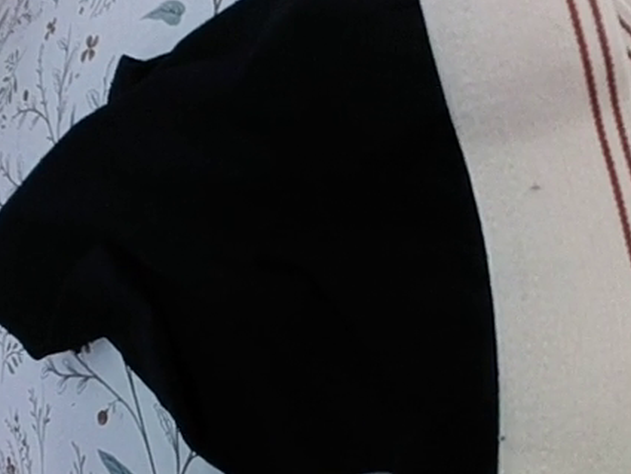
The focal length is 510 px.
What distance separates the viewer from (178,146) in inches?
4.66

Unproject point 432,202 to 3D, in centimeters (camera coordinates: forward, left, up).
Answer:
(9.6, -2.3, 0.7)

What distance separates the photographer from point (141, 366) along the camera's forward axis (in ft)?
0.472

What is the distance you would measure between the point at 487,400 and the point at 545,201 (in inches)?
1.44

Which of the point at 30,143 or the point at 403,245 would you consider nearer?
the point at 403,245

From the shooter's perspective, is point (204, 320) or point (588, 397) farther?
point (204, 320)

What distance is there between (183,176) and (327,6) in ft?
0.171

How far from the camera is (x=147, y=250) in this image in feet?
0.408

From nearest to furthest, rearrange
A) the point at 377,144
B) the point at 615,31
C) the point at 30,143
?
the point at 615,31, the point at 377,144, the point at 30,143

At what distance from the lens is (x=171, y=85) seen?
12.1 cm

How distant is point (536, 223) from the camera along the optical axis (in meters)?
0.083

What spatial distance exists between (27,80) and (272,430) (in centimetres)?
23.4

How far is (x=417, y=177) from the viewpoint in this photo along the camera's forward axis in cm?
9.6

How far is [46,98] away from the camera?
0.739 ft

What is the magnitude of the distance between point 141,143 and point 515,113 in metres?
0.089

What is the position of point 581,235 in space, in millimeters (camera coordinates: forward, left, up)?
(79, -46, 1)

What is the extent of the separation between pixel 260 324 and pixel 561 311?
0.070m

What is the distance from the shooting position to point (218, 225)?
0.118 meters

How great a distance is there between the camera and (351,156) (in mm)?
100

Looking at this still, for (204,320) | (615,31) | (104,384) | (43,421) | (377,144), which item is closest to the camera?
(615,31)

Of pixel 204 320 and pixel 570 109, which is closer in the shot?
pixel 570 109

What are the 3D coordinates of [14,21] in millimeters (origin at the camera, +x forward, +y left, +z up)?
(268, 194, 141)

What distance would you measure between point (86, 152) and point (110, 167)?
0.012m
